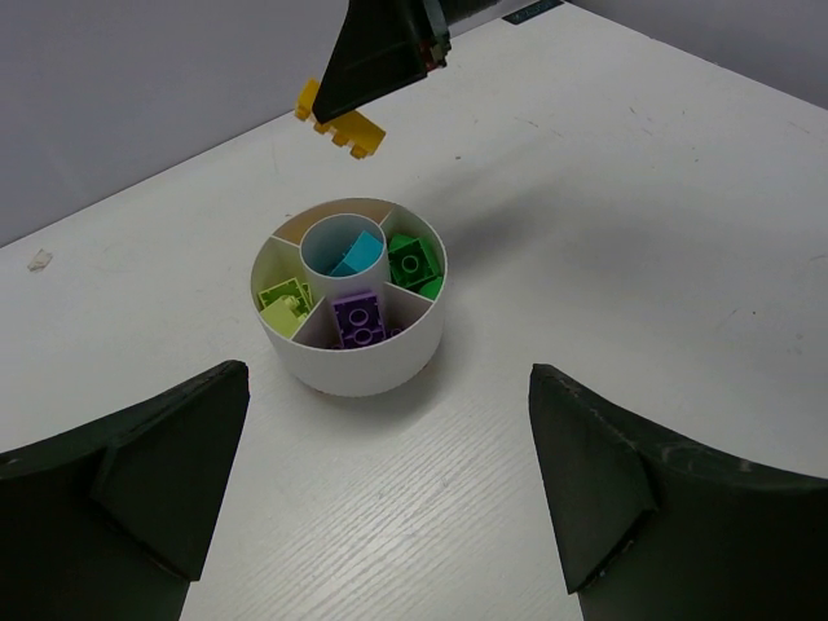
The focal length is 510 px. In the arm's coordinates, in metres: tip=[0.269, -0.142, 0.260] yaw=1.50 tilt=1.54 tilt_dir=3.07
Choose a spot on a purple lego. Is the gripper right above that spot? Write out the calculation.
Purple lego: at (360, 326)
Where the gripper would land: (417, 560)
Gap right in the picture: about -0.036 m
Gap up in the picture: about 0.134 m
Picture right, in the arm's axes = (cos(yaw), sin(yaw)) = (cos(1.50), sin(1.50)) = (0.071, 0.997)
Picture up, in the arm's axes = (-sin(yaw), cos(yaw)) = (-0.997, 0.071)
Move = gap right * picture right + gap up * picture up = -0.036 * (0.071, 0.997) + 0.134 * (-0.997, 0.071) = (-0.136, -0.026) m
New position = tip + move = (0.269, -0.142) + (-0.136, -0.026) = (0.133, -0.168) m
Distance to move = sqrt((-0.136)^2 + (-0.026)^2) = 0.138 m
Lined up (within 0.02 m)? 0.138 >= 0.02, so no
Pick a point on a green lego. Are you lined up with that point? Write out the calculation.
Green lego: at (415, 265)
Where the gripper would land: (417, 560)
Gap right in the picture: about 0.003 m
Gap up in the picture: about 0.200 m
Picture right, in the arm's axes = (cos(yaw), sin(yaw)) = (cos(1.50), sin(1.50)) = (0.071, 0.997)
Picture up, in the arm's axes = (-sin(yaw), cos(yaw)) = (-0.997, 0.071)
Move = gap right * picture right + gap up * picture up = 0.003 * (0.071, 0.997) + 0.200 * (-0.997, 0.071) = (-0.199, 0.017) m
New position = tip + move = (0.269, -0.142) + (-0.199, 0.017) = (0.070, -0.125) m
Distance to move = sqrt((-0.199)^2 + 0.017^2) = 0.200 m
Lined up (within 0.02 m)? 0.200 >= 0.02, so no
